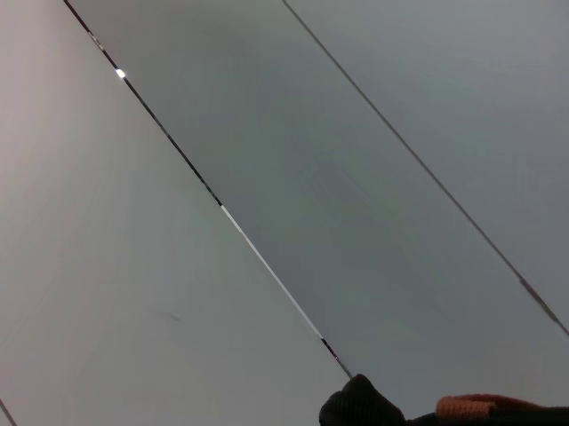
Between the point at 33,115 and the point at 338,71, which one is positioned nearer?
the point at 338,71

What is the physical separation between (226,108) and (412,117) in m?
0.301

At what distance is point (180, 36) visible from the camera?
70.7 centimetres

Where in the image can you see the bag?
(359, 406)

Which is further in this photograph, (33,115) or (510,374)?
(33,115)

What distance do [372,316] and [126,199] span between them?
0.409m

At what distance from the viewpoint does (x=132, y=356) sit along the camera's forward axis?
0.751 metres

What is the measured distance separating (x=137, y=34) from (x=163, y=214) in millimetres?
268

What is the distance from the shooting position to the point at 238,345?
0.794 m

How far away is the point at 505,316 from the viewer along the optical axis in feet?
1.704

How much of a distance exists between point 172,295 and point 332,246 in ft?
0.869

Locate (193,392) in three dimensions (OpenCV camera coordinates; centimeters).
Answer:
(-13.5, 24.9, 75.5)

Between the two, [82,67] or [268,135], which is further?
[82,67]

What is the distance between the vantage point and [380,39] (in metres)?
0.469

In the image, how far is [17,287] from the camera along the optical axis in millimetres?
743

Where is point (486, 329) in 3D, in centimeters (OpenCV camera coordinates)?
(19.7, 11.6, 54.6)

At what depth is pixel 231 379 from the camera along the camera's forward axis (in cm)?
77.5

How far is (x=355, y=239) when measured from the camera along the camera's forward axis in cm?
63.8
